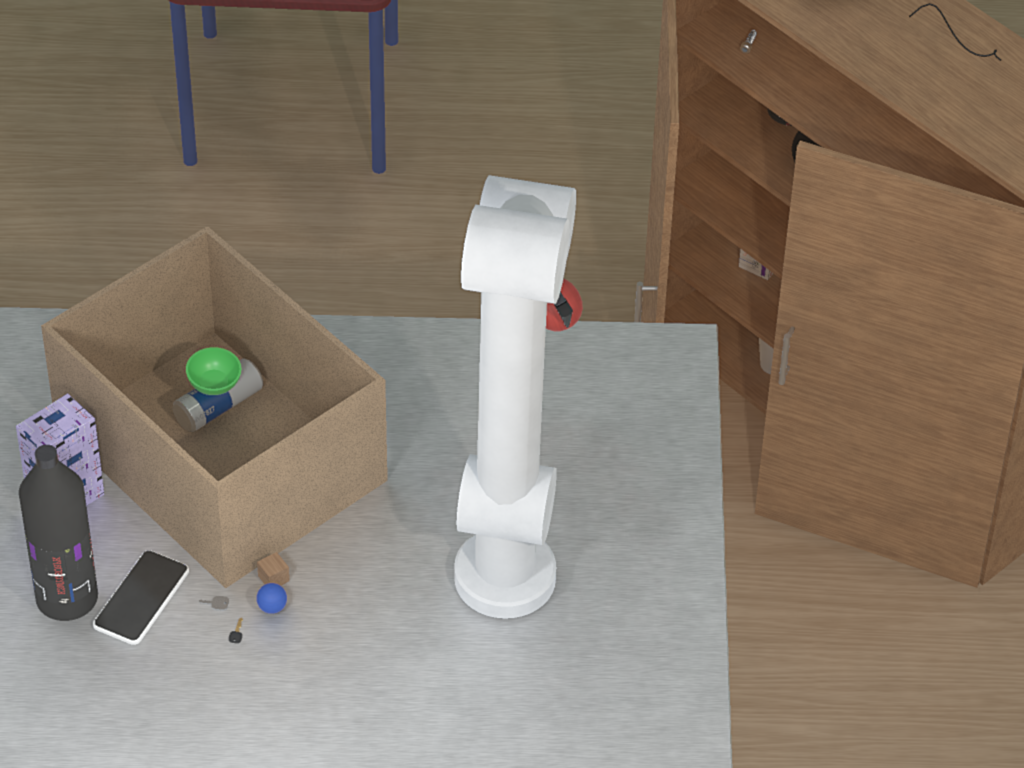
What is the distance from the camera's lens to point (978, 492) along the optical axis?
17.859 feet

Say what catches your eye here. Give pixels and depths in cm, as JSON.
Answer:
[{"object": "bowl", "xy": [213, 370], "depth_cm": 461.6}, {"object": "ball", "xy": [271, 598], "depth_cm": 436.7}]

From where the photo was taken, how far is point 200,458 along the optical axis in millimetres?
4580

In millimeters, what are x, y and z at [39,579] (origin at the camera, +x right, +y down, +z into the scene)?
(-651, 269, 4328)

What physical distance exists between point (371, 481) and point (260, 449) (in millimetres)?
182

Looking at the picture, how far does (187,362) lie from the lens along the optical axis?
180.57 inches

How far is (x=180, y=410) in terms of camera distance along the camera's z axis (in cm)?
458.7

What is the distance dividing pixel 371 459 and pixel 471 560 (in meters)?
0.21

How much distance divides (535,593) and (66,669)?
657 millimetres

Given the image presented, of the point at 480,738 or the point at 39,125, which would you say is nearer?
the point at 480,738

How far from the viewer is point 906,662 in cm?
551.6

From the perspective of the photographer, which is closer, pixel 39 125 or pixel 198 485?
pixel 198 485

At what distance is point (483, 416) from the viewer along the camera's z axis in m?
4.16

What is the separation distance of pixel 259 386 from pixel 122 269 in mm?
1543

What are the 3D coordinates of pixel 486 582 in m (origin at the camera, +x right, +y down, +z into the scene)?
(-0.036, 0.278, 4.396)

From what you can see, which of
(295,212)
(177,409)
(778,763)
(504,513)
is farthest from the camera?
(295,212)

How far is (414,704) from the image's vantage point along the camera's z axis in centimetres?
429.8

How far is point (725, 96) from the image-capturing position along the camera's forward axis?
5645 millimetres
